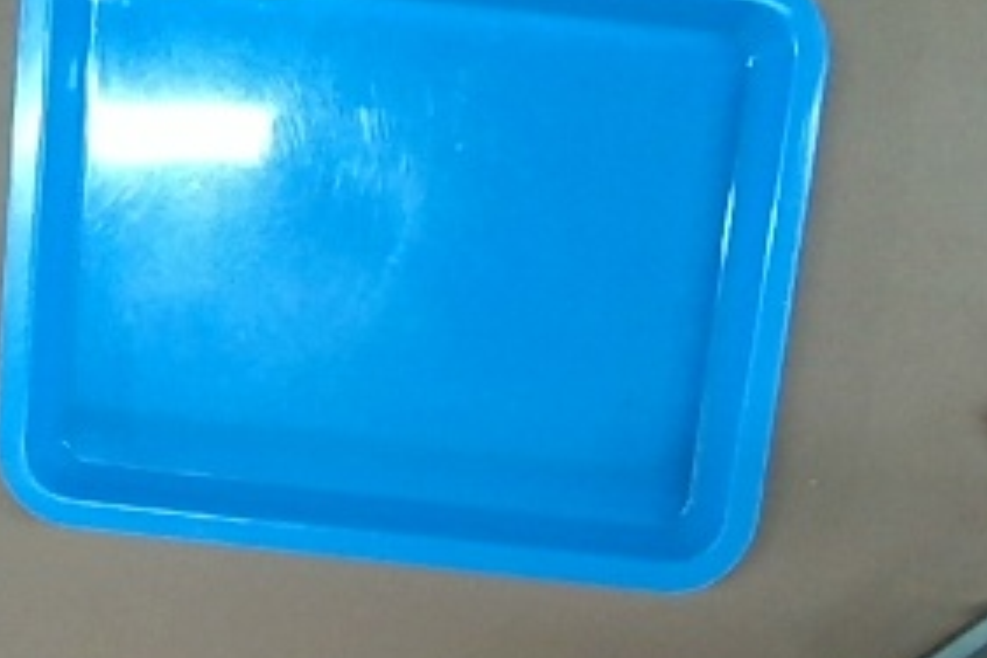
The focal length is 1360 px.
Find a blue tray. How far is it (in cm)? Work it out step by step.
Location: (407, 225)
Edge pixels: (10, 201), (793, 286)
Span in the image = sqrt((793 - 10)^2 + (286 - 201)^2) = 788 px
Actual span: about 32.9 cm
Depth = focal length * actual span / span in the image = 1360 * 32.9 / 788 = 56.8 cm
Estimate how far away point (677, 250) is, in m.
0.594
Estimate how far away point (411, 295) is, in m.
0.598
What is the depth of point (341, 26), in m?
0.578
